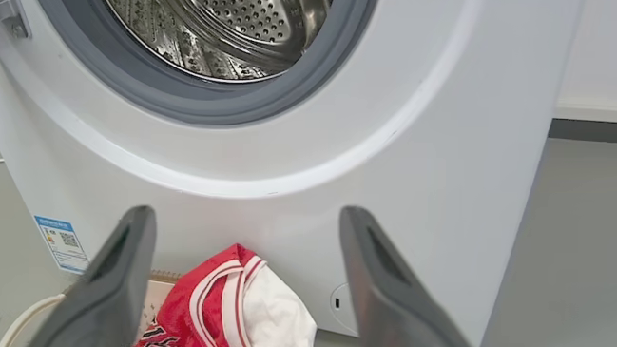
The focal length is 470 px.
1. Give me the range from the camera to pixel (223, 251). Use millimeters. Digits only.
523
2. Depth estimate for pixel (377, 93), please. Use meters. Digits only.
0.421
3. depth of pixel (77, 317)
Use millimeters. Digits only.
74
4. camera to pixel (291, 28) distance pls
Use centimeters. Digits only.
79.7
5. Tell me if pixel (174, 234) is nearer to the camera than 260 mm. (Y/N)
N.
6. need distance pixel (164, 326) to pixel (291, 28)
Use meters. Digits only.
0.517
